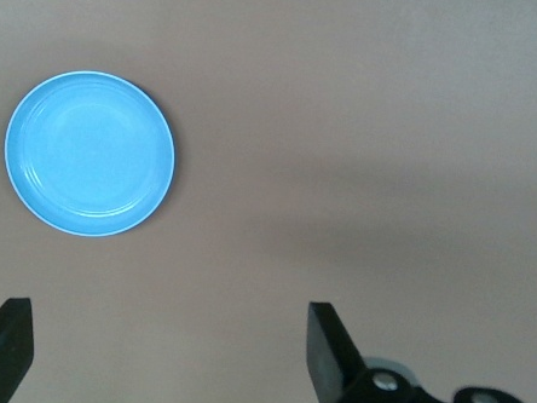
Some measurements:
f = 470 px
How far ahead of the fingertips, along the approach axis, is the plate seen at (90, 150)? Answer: I'd say 39.8 cm.
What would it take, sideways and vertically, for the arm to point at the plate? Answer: Needs 12.2 cm to the left and 0.1 cm up to point at the plate.
